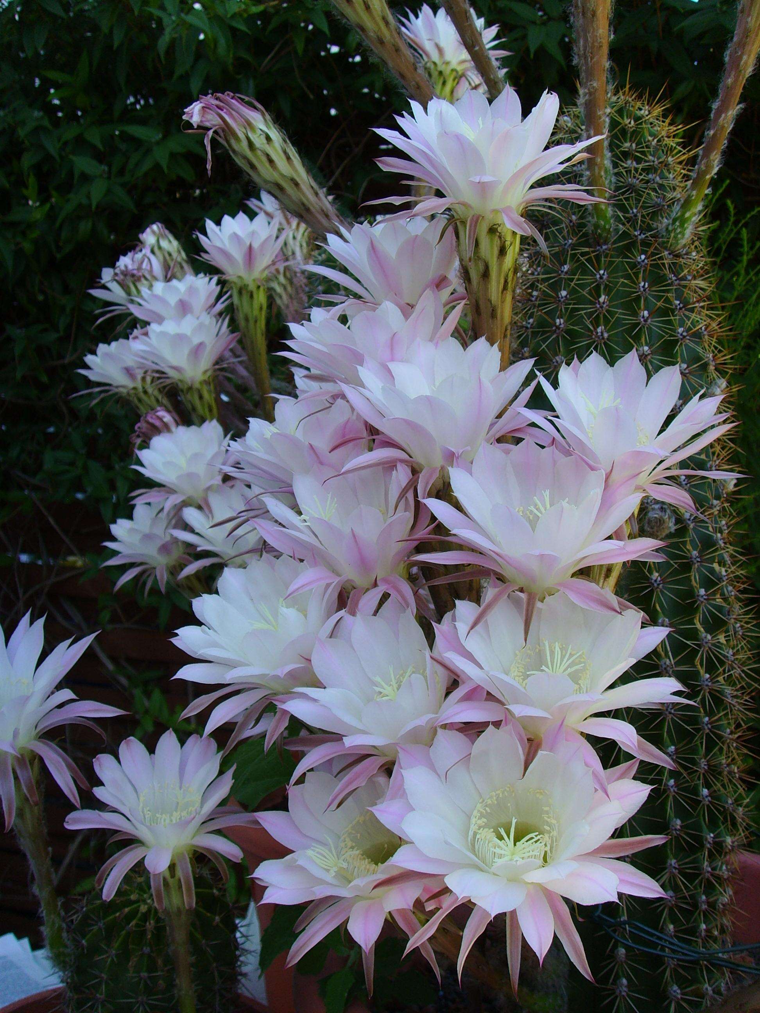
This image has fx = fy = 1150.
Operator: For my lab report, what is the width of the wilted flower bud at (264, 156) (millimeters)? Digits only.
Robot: 34
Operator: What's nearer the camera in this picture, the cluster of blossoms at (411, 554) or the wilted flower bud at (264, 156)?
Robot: cluster of blossoms
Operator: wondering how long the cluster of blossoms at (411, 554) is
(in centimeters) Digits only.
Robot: 45.0
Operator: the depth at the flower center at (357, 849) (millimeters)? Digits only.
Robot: 552
